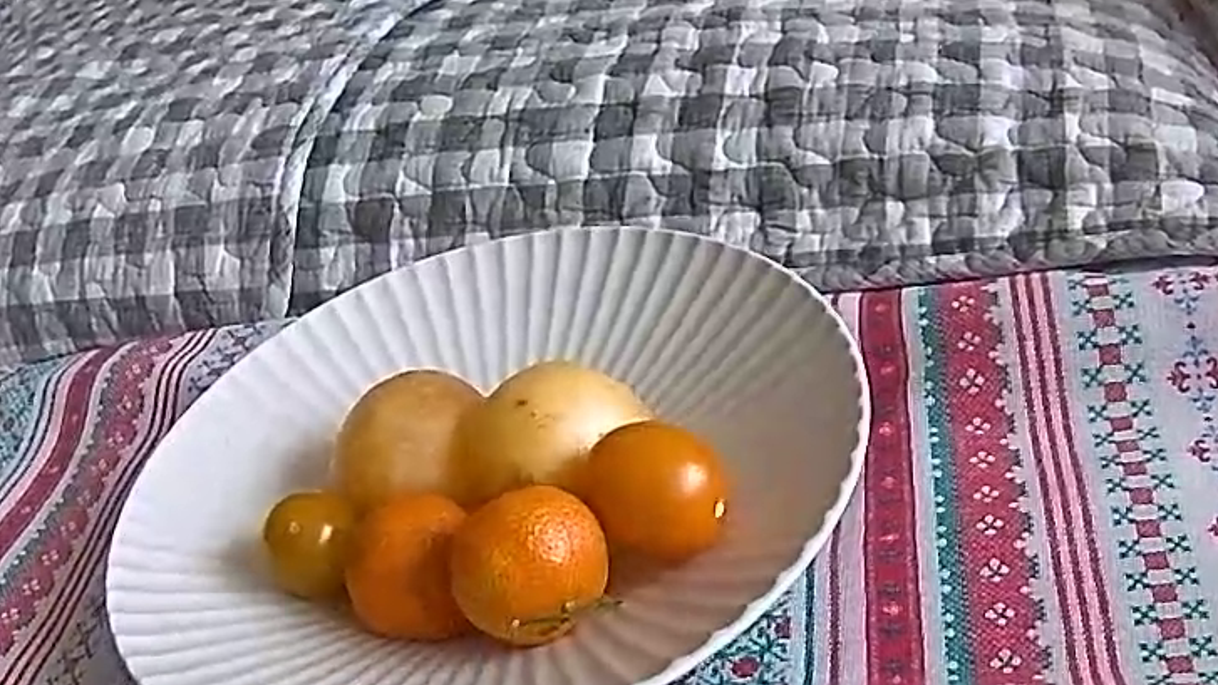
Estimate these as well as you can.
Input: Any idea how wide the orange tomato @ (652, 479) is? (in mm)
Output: 35 millimetres
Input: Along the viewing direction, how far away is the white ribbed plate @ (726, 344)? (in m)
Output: 0.359 metres
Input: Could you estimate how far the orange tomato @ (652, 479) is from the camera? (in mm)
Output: 292 millimetres
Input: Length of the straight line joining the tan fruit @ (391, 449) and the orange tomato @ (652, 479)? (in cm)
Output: 8.0 centimetres
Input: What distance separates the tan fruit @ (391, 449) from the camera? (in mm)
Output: 325 millimetres
